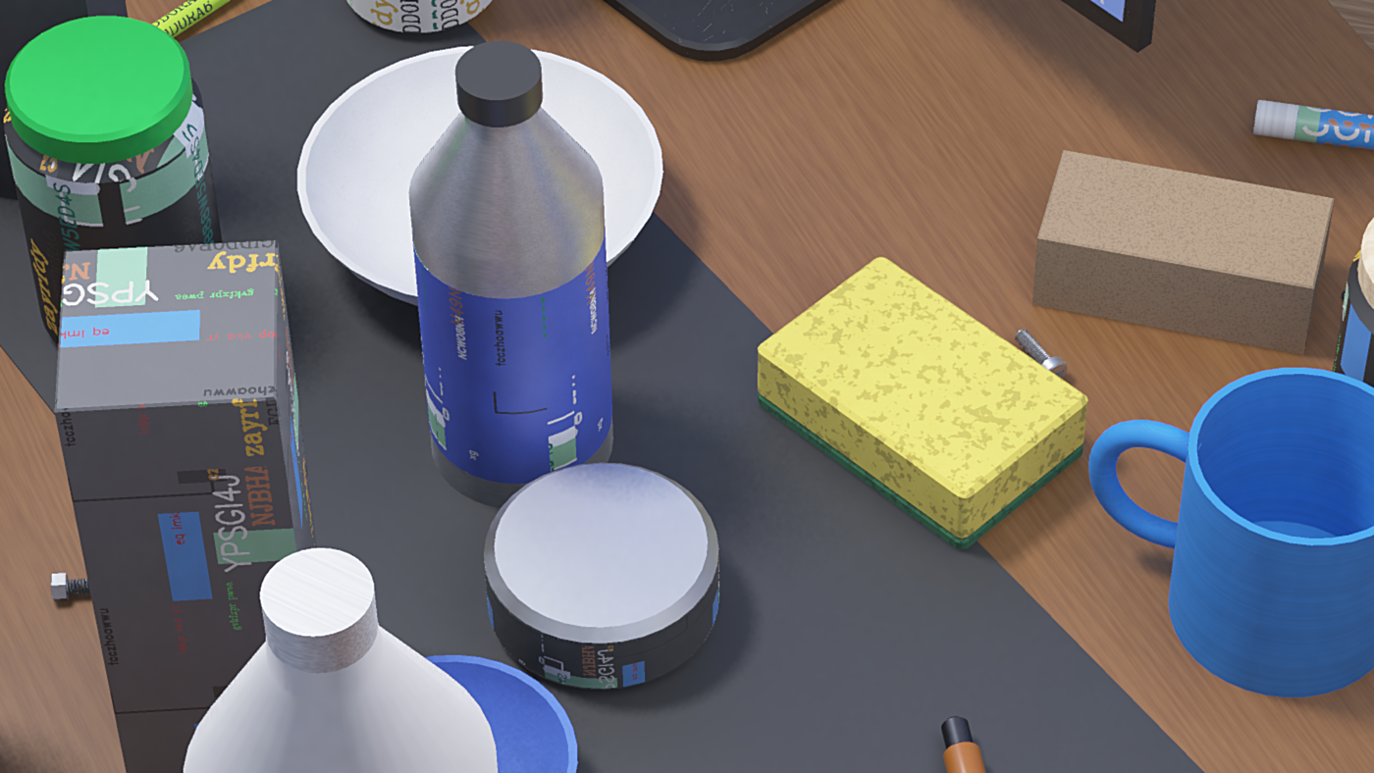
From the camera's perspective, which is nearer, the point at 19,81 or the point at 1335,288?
the point at 19,81

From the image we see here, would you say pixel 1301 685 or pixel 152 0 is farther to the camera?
pixel 152 0

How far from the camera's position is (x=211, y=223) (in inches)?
57.97

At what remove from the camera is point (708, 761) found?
53.87 inches

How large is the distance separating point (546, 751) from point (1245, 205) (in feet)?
1.191

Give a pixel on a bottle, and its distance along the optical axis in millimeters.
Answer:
(510,284), 1358 millimeters

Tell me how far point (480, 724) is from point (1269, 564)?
36.3cm

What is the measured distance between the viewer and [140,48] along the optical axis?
143.6 cm

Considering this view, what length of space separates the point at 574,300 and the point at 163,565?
0.626 ft

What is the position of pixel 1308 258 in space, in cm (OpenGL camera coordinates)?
(23.9, 4.9, -148.0)

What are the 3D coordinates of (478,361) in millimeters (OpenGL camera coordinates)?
(-75, 9, -1390)

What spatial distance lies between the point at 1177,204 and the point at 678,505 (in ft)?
0.805

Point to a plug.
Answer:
(961, 747)

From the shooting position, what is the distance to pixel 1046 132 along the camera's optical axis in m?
1.583

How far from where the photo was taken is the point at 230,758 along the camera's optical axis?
1.053 m

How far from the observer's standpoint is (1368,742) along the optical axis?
1.372 metres

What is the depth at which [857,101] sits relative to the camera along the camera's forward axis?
159.7 centimetres

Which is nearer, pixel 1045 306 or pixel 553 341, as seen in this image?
pixel 553 341

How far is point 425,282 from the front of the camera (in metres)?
1.380
